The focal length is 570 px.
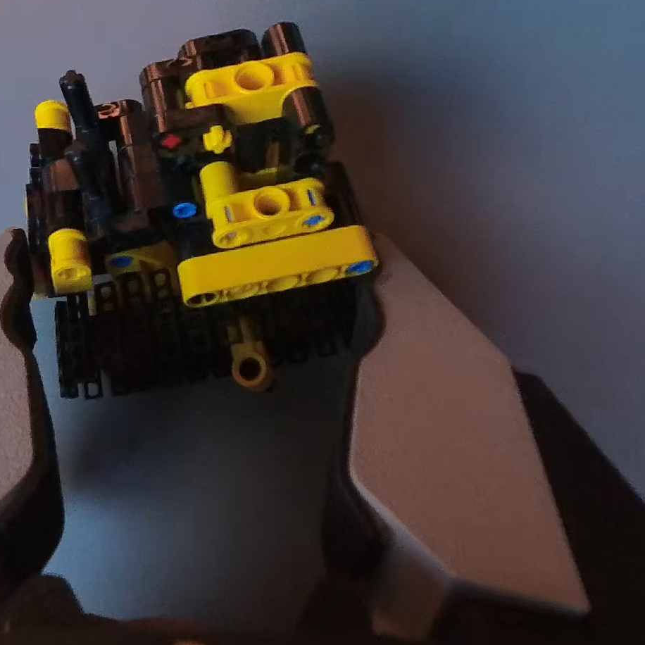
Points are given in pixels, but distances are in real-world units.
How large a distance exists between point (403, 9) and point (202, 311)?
11.9 cm

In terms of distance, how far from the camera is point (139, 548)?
135 millimetres

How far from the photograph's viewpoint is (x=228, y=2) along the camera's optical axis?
16.6 centimetres

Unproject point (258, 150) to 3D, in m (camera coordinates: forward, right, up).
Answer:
(0.116, -0.014, 0.036)

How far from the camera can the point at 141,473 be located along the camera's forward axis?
0.452 ft

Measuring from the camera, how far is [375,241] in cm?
12.7

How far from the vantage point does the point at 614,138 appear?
0.589 feet

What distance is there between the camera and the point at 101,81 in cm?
15.3

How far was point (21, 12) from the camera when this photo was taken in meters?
0.152

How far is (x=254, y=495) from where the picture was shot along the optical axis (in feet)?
0.468

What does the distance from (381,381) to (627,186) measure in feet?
0.397

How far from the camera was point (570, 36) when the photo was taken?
0.184 meters

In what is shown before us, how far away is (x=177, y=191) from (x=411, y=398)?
0.058 metres

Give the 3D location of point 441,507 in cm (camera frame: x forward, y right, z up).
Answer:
(7.6, 1.3, -2.2)

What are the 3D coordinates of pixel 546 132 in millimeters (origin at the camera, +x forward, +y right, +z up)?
(176, 60, 55)
